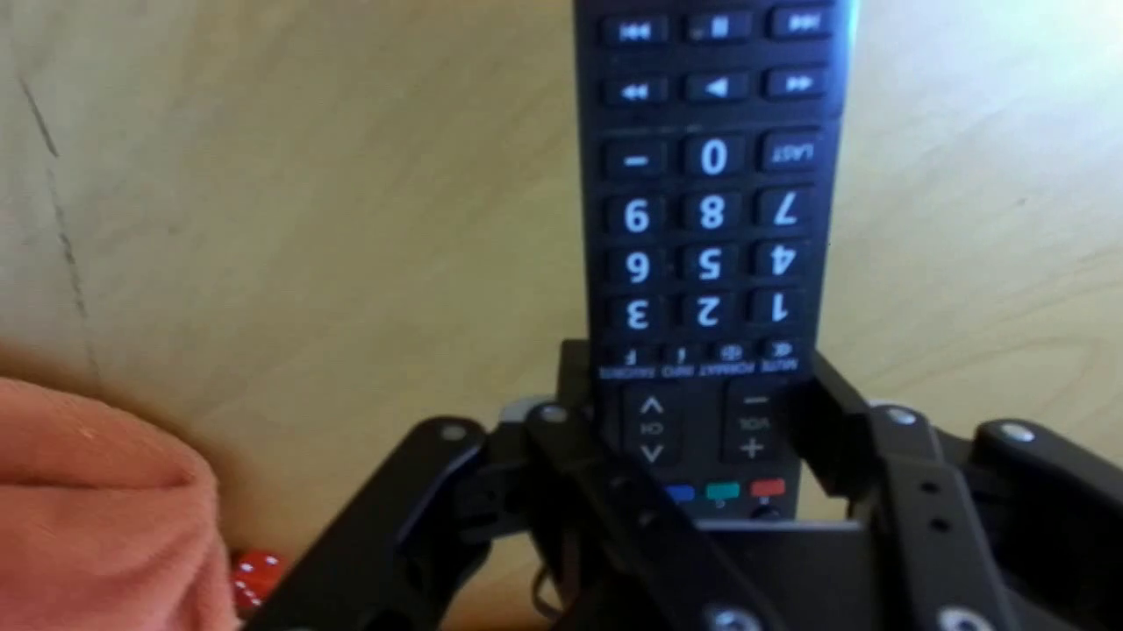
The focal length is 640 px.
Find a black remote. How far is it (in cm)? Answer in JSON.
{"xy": [711, 75], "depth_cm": 11.9}
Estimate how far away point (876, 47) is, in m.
0.201
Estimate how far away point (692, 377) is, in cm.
14.1
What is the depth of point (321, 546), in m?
0.090
